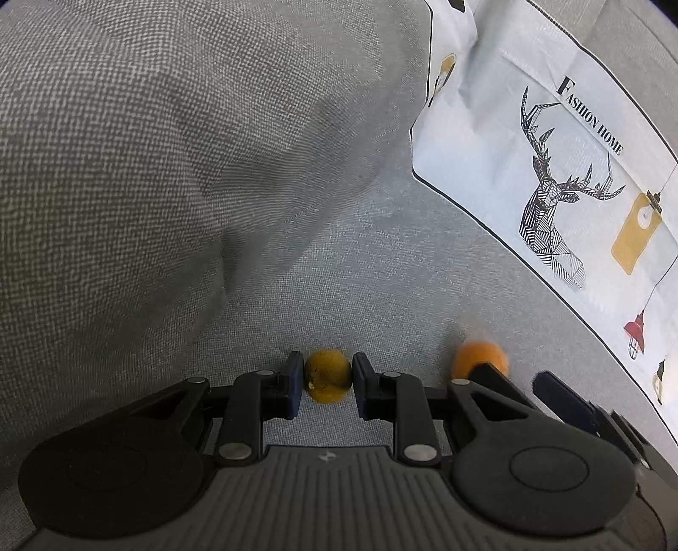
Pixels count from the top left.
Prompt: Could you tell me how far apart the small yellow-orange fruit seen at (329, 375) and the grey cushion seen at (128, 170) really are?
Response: ~11.4 cm

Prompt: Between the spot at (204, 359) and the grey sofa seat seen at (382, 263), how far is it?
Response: ~13.5 cm

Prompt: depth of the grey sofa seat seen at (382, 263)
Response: ~22.3 cm

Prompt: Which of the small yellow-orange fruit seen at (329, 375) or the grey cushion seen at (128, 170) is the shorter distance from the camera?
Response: the grey cushion

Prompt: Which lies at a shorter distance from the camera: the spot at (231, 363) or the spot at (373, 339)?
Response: the spot at (231, 363)

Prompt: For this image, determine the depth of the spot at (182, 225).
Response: ~7.8 cm

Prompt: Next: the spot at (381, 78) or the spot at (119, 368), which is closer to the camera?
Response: the spot at (119, 368)

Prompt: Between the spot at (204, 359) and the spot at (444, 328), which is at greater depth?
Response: the spot at (444, 328)

